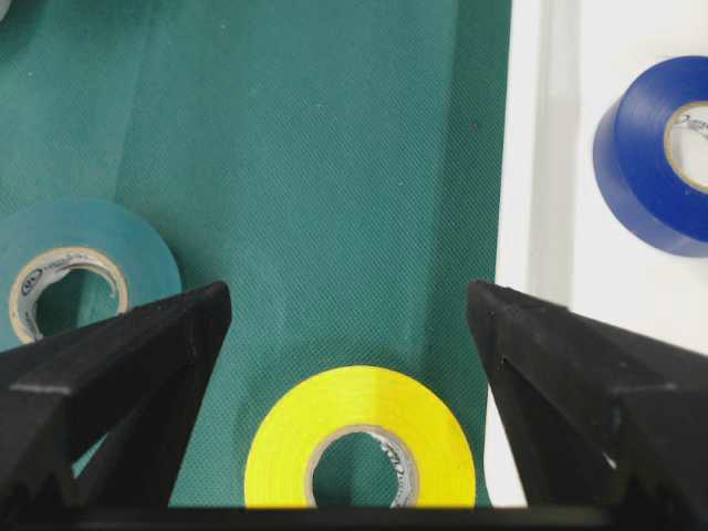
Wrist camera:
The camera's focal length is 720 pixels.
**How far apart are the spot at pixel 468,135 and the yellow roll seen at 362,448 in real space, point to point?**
Just about 5 in.

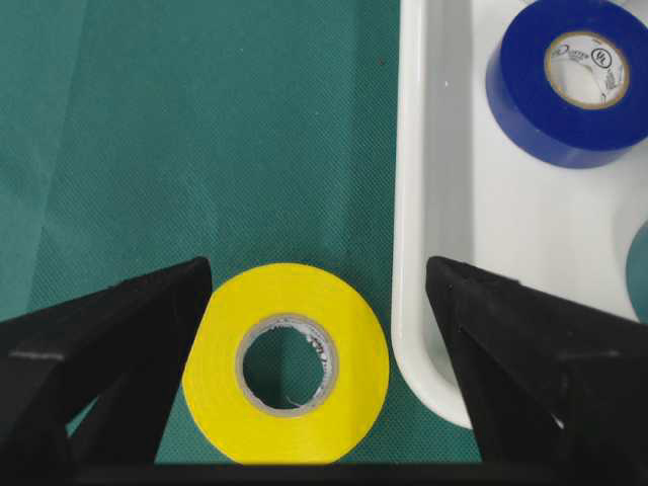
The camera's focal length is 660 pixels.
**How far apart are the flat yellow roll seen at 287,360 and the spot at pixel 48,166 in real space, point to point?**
Just about 5 in.

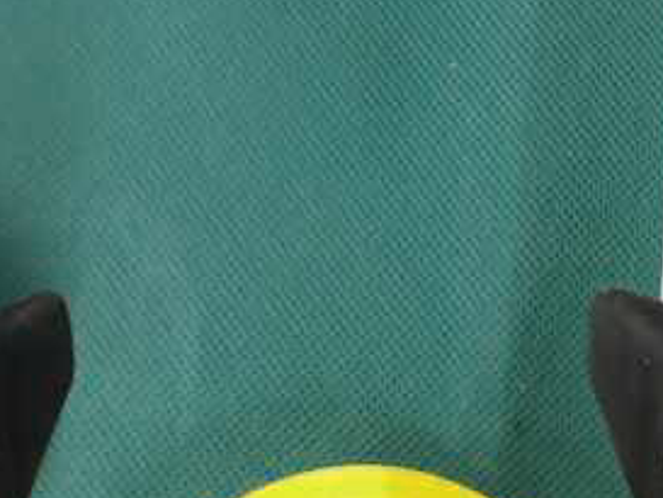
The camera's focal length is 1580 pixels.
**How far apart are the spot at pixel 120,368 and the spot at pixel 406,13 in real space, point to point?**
Just about 3 in.

